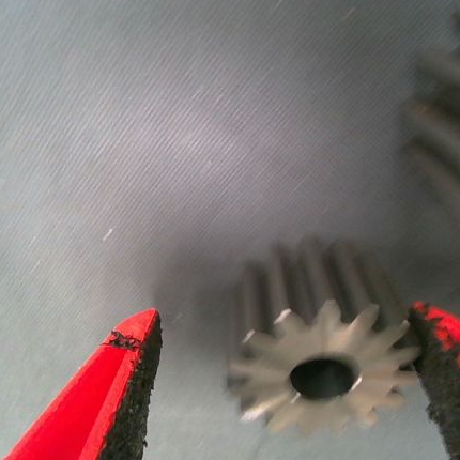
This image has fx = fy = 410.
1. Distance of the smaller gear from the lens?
Around 95 mm
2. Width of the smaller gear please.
Around 37 mm
